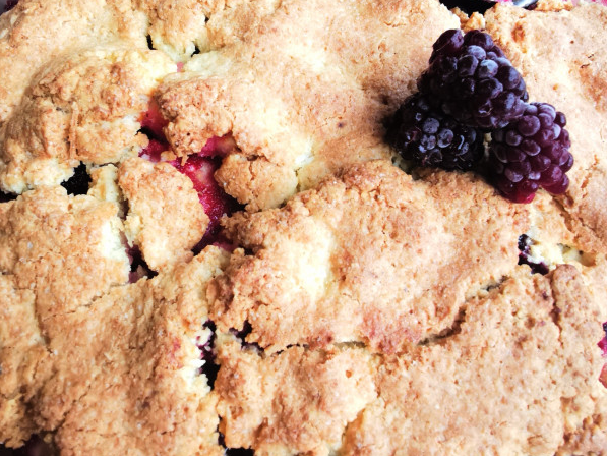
width of the blackberry at (474, 80) in scene: 21mm
the blackberry at (474, 80) camera range: 247mm
